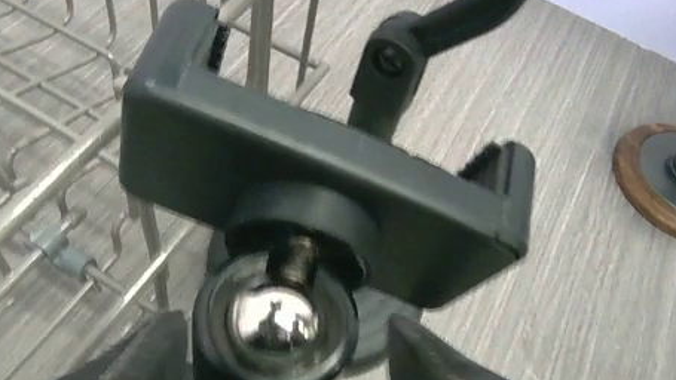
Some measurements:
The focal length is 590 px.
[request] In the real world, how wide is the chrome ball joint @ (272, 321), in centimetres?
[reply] 1.4cm wide.
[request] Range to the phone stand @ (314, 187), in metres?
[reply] It's about 0.096m away.
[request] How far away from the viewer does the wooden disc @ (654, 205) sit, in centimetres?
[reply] I'd estimate 34.9cm.
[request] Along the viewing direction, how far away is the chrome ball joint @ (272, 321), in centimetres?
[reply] It's roughly 9.1cm from the lens.
